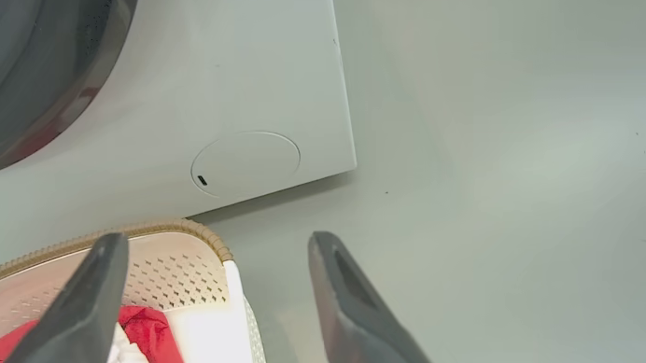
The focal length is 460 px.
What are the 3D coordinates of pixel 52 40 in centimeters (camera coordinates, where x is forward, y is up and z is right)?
(28.6, 9.3, -17.5)

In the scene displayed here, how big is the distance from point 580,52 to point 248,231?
424 millimetres

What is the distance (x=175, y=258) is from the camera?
398 mm

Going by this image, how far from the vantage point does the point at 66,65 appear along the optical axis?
299 millimetres

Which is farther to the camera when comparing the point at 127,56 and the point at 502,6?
the point at 502,6

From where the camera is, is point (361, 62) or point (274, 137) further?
point (361, 62)

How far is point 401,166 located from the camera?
0.55 meters

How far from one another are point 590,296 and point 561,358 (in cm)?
6.3

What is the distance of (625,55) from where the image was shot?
1.901 ft

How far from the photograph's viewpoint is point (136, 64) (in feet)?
1.14

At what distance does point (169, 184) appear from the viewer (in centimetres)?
45.8

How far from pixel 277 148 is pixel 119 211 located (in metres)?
0.18

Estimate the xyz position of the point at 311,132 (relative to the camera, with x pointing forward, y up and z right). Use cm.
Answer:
(45.4, 4.6, -1.2)

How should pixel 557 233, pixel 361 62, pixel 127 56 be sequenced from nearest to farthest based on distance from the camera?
pixel 127 56 < pixel 557 233 < pixel 361 62

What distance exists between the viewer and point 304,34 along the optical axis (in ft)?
1.21

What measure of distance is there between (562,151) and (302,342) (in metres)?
0.32

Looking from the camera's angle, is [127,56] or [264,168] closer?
[127,56]

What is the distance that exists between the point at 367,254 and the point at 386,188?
0.08 meters

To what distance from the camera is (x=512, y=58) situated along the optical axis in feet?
1.99

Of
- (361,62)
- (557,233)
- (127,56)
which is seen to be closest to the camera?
(127,56)

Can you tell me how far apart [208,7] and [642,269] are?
1.369 feet

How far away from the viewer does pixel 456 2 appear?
0.69 m

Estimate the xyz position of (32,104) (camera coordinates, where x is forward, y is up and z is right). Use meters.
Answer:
(0.309, 0.057, -0.207)
